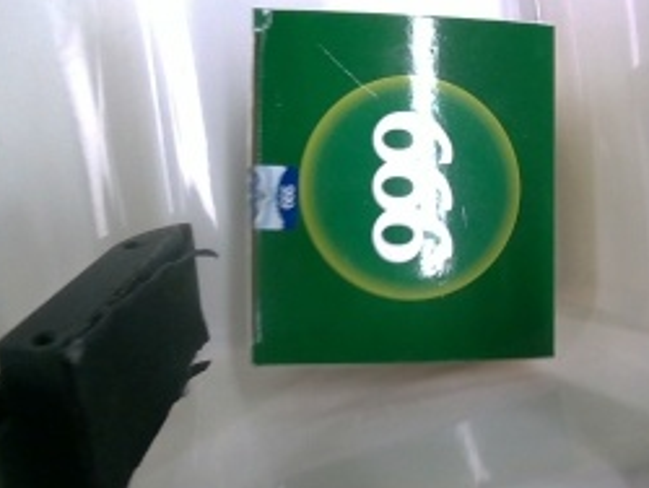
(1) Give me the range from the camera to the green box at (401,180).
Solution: 139 millimeters
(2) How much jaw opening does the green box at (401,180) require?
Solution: 74 millimeters
